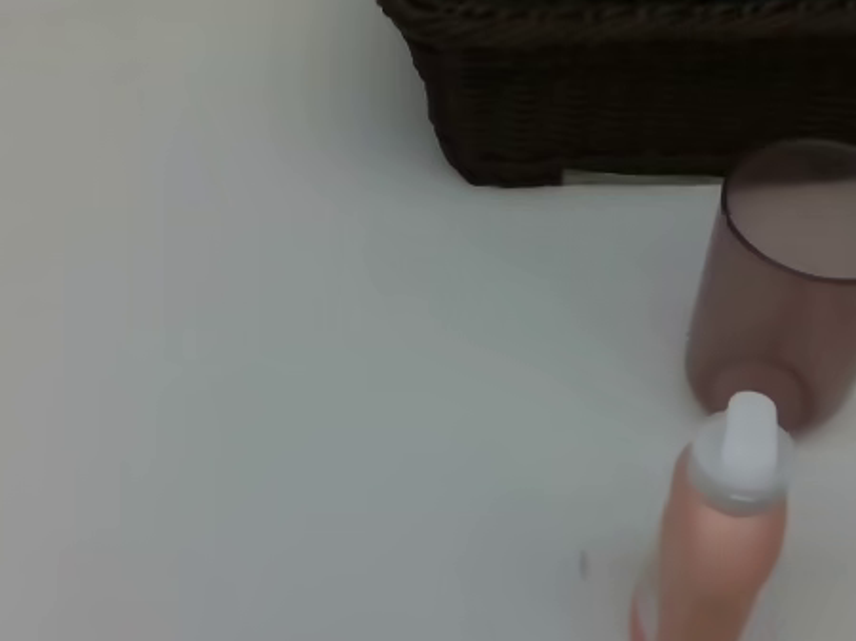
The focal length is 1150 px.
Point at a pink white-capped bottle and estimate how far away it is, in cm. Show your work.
Pixel: (710, 581)
Edges: (661, 529), (775, 565)
Size in pixels = √((775 - 661)² + (565 - 529)²) = 120 px
Physical size ≈ 3.4 cm
Distance from the camera = focal length × physical size / size in pixels = 1150 × 3.4 / 120 = 32.6 cm
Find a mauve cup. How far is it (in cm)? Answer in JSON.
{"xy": [807, 274], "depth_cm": 37.5}
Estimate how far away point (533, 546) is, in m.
0.428
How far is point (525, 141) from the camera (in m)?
0.508
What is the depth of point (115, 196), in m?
0.531
